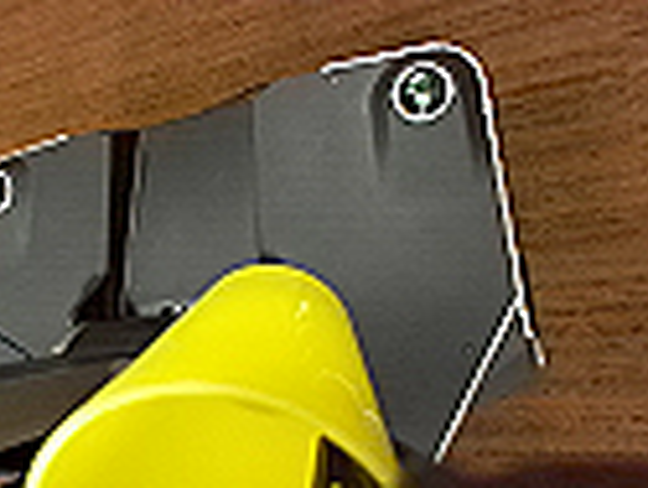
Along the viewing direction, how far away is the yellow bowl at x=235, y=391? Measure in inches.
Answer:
3.9in
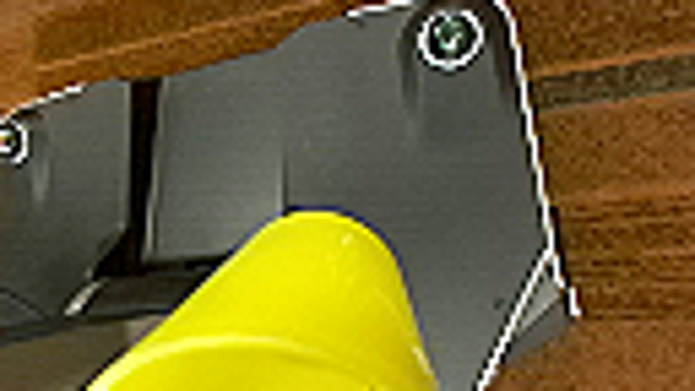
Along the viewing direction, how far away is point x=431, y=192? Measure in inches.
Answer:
16.6in
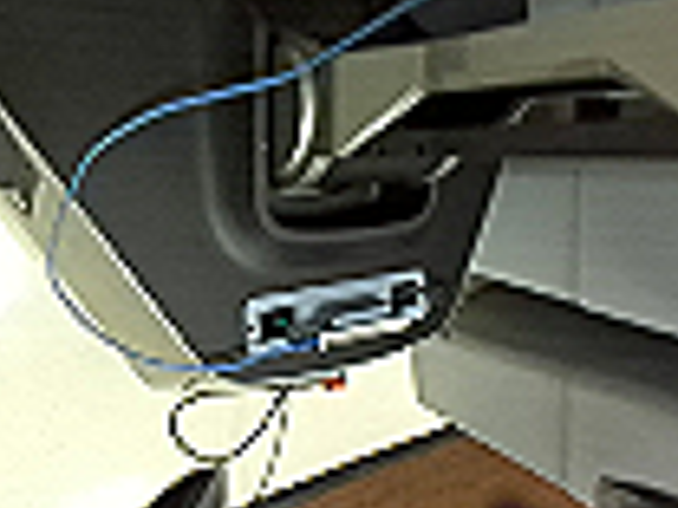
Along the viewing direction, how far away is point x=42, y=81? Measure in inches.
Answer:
16.3in
